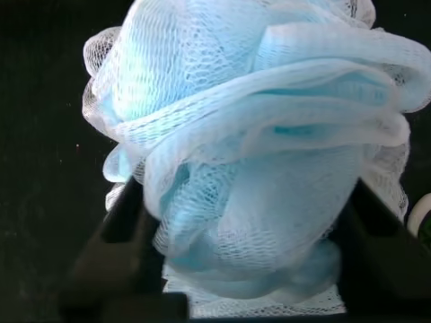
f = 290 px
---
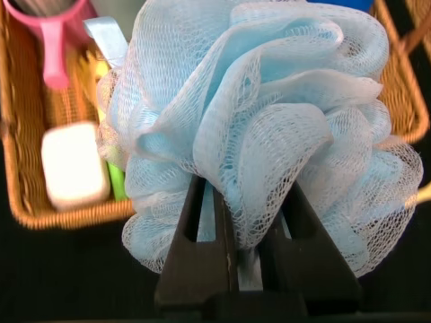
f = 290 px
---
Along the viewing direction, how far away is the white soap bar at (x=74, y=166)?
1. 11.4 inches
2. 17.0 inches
1. 11.4 inches
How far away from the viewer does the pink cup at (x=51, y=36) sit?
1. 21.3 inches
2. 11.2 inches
2. 11.2 inches
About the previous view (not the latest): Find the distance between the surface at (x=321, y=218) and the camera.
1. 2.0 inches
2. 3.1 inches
2. 3.1 inches
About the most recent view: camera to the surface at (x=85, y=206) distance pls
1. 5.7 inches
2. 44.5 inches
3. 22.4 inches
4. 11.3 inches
4. 11.3 inches
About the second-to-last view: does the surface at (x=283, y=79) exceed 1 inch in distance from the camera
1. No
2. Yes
2. Yes
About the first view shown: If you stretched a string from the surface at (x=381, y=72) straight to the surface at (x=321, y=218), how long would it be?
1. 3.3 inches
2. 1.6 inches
2. 1.6 inches
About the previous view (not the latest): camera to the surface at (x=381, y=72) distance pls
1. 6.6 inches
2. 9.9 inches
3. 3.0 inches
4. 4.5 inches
3. 3.0 inches
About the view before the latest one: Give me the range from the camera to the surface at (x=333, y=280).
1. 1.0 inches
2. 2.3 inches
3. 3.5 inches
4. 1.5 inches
3. 3.5 inches
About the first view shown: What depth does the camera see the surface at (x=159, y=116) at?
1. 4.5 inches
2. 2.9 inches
2. 2.9 inches
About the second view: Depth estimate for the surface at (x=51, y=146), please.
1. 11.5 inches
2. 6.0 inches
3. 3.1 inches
1. 11.5 inches
